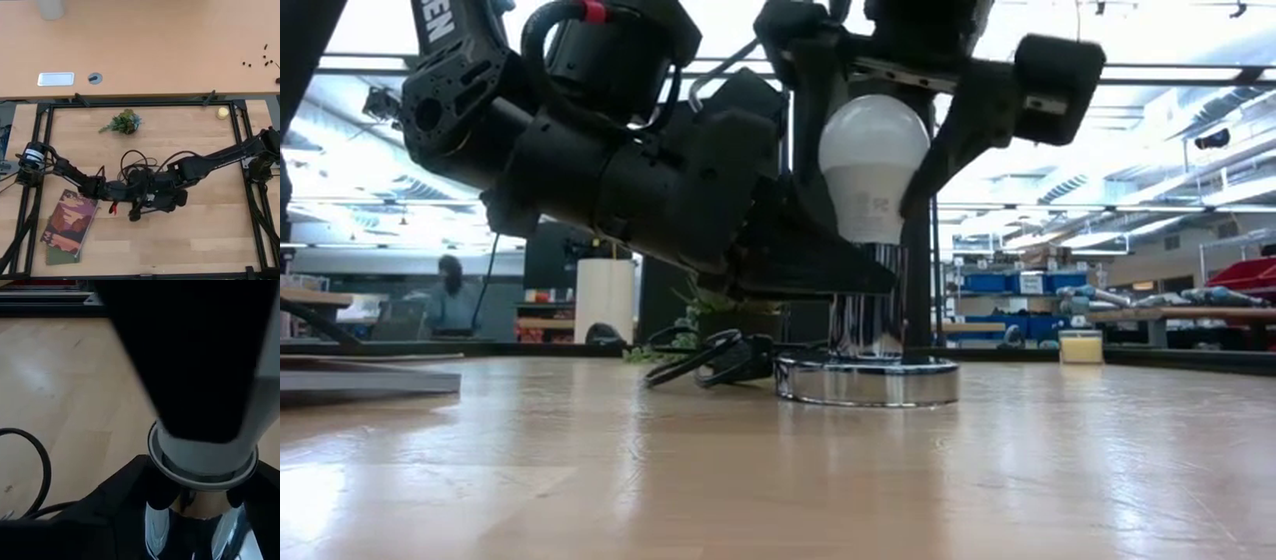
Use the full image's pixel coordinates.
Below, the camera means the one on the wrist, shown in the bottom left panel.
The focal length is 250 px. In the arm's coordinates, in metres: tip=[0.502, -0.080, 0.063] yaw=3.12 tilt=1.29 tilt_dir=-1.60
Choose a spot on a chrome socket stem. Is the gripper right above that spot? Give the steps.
Chrome socket stem: at (156, 527)
Where the gripper would land: (186, 533)
Error right in the image ~ -0.017 m
Error up in the image ~ -0.019 m, after correcting for the viewing angle (in raw pixels, the point is above the landing spot)
Image right, in the arm's axes = (cos(yaw), sin(yaw)) = (cos(3.12), sin(3.12)) = (-1.000, 0.022)
Image up, in the arm's axes = (-sin(yaw), cos(yaw)) = (-0.022, -1.000)
Move = error right * image right + error up * image up = -0.017 * (-1.000, 0.022) + (-0.019) * (-0.022, -1.000) = (0.017, 0.019) m
Target = tip + move = (0.502, -0.080) + (0.017, 0.019) = (0.519, -0.061) m
Length of the move = sqrt(0.017**2 + 0.019**2) = 0.025 m
Lined up (within 0.02 m)? 0.025 >= 0.02, so no
